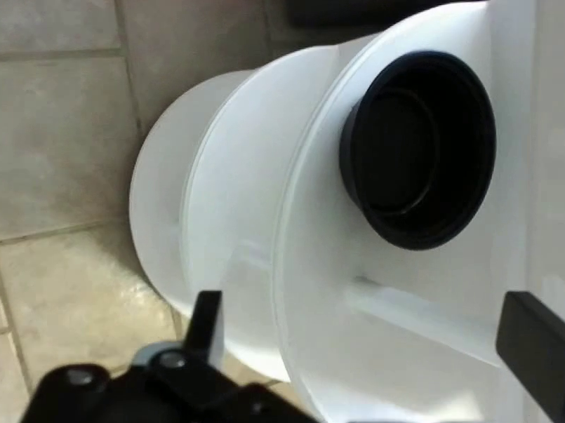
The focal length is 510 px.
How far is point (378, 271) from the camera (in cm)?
52.8
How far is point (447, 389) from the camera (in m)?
0.563
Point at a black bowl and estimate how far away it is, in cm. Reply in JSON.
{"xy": [417, 148], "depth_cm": 53.0}
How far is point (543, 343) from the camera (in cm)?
13.5
